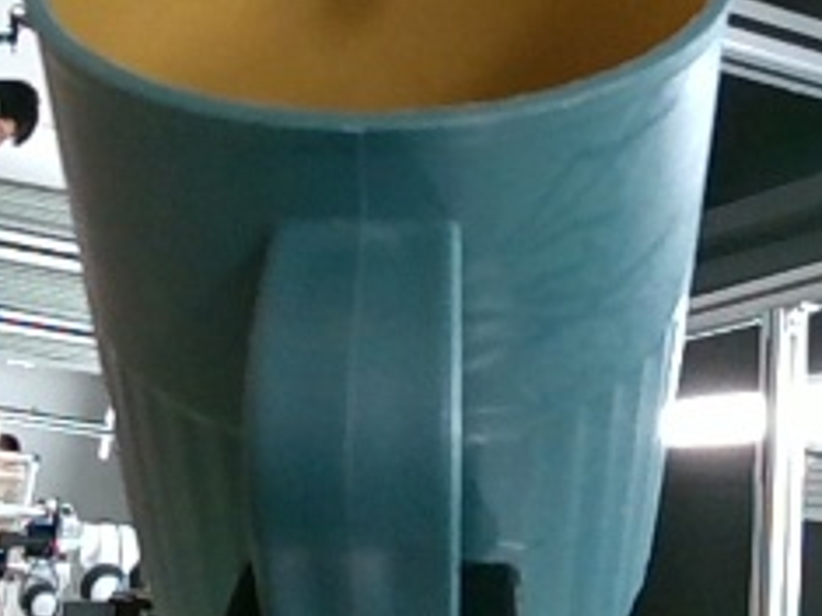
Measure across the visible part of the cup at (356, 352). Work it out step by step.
Real size ≈ 6.2 cm
Edge pixels: (114, 404), (685, 284)
Apparent size = √((685 − 114)² + (404 − 284)²) = 583 px
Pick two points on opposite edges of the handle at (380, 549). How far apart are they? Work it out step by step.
Real size ≈ 1.7 cm
Edge pixels: (253, 549), (456, 549)
Apparent size = 456 − 253 = 203 px
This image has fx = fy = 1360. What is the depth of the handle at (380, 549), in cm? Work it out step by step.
Distance from the camera = focal length × real size / apparent size = 1360 × 1.7 / 203 = 11.4 cm
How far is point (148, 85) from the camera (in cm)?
12.1
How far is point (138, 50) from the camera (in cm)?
16.5
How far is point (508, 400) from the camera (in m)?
0.132
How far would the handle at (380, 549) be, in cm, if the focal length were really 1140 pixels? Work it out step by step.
Distance from the camera = focal length × real size / apparent size = 1140 × 1.7 / 203 = 9.5 cm
